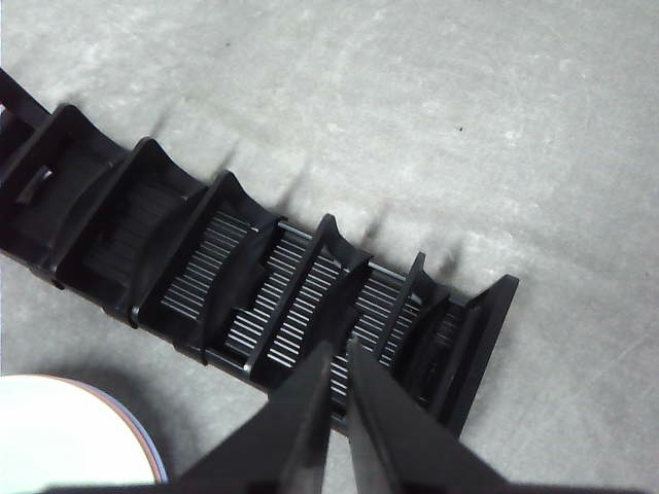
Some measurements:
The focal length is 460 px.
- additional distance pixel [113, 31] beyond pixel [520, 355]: 0.128 meters.
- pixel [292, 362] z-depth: 0.304 meters.
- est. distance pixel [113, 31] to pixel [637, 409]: 0.526 meters.
